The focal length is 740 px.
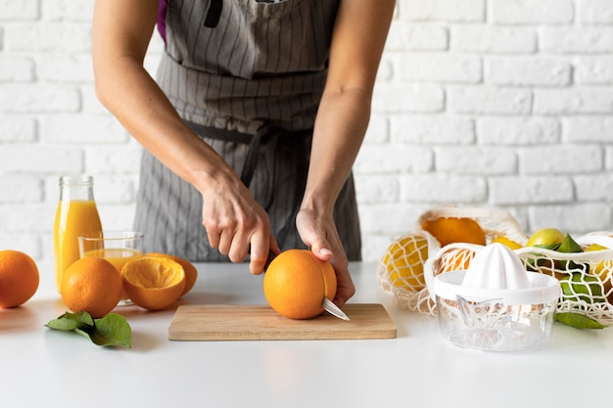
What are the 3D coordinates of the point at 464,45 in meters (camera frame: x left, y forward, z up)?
(-0.46, 2.15, 0.46)

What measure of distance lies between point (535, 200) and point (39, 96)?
1.47m

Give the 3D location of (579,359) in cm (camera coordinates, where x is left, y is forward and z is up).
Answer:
(-29, 79, -17)

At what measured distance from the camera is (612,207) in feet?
7.36

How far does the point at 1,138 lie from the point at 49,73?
23 centimetres

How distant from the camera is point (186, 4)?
1353 mm

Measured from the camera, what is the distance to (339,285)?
990mm

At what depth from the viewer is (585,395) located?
0.68 m

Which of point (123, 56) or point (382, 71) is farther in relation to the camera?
point (382, 71)

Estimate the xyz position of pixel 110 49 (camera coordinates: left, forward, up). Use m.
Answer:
(0.31, 1.16, 0.24)

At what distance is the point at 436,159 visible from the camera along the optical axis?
85.0 inches

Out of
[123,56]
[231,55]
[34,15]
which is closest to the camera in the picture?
[123,56]

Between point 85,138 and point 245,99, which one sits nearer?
point 245,99

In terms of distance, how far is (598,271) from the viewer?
0.91 metres

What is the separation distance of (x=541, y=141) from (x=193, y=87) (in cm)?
119

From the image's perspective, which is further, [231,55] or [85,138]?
[85,138]

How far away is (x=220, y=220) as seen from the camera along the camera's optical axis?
980 mm

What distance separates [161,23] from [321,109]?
0.42 metres

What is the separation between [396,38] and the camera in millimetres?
2121

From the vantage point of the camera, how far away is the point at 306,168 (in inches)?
59.6

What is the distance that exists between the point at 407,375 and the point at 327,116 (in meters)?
0.60

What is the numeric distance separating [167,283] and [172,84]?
598 mm

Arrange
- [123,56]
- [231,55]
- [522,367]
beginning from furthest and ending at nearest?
[231,55]
[123,56]
[522,367]
